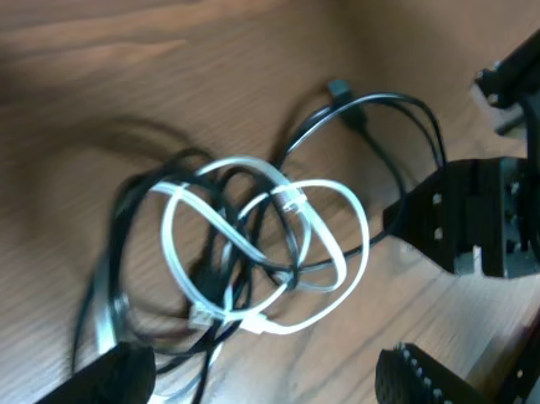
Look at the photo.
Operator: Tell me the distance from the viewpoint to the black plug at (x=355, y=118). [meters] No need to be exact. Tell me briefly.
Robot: It's roughly 0.32 metres from the lens.
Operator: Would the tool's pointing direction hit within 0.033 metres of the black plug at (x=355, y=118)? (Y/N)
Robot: N
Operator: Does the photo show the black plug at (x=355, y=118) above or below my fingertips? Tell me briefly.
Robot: In the photo, the black plug at (x=355, y=118) is above the fingertips.
